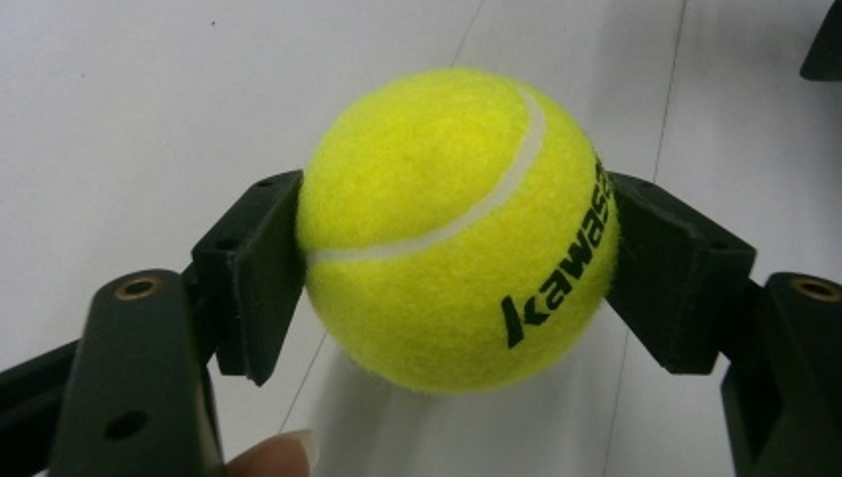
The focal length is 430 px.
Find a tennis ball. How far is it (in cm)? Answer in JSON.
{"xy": [457, 233], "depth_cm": 6.0}
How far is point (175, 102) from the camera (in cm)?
17.3
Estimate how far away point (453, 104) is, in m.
0.066
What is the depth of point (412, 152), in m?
0.062
